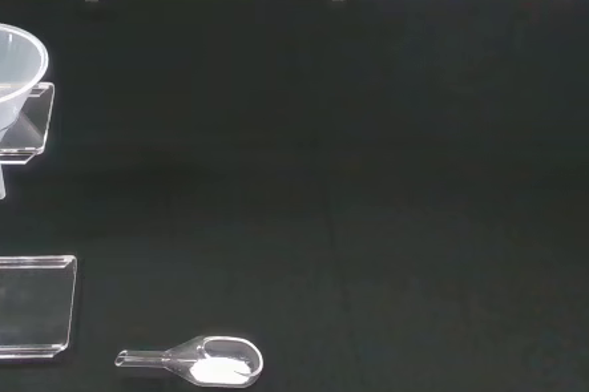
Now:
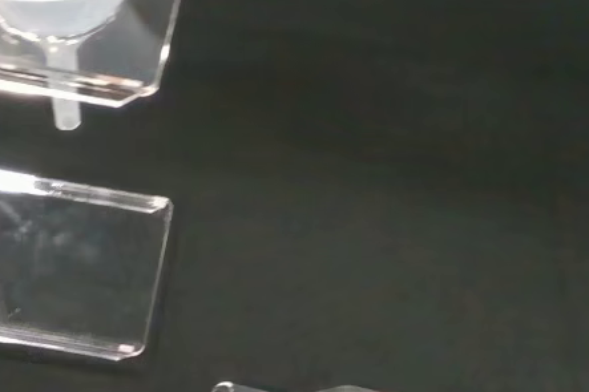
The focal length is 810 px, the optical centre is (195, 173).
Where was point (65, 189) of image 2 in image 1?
[2, 262]
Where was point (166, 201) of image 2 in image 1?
[72, 257]
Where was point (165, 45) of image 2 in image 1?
[46, 131]
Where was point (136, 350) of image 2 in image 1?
[62, 345]
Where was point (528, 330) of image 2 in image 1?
[317, 295]
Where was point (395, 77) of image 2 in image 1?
[219, 162]
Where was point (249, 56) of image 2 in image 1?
[119, 163]
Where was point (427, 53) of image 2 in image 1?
[239, 145]
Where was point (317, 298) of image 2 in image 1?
[179, 299]
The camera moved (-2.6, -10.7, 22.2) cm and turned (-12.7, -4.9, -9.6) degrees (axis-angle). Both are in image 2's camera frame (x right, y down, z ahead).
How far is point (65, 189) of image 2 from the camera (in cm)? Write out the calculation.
Same point in image 1: (2, 262)
Lens distortion: small
Corrected for the turn = (2, 262) rotated by (12.7, 4.9, 9.6) degrees = (76, 55)
Shift in y = 55 - 189 = -134 px
Pixels from centre = 55 - 173 = -118 px
Depth = (focal length * move down - pixels from centre * move ahead) / shift = (810 * (-10.7) - (-118) * 22.2) / (-134) = (-8667 - (-2619.6)) / (-134) = -6047.4 / (-134) = 45.1 cm
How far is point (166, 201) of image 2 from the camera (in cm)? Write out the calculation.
Same point in image 1: (72, 257)
Lens distortion: small
Corrected for the turn = (72, 257) rotated by (12.7, 4.9, 9.6) degrees = (145, 62)
Shift in y = 62 - 201 = -139 px
Pixels from centre = 62 - 173 = -111 px
Depth = (focal length * move down - pixels from centre * move ahead) / shift = (810 * (-10.7) - (-111) * 22.2) / (-139) = (-8667 - (-2464.2)) / (-139) = -6202.8 / (-139) = 44.6 cm
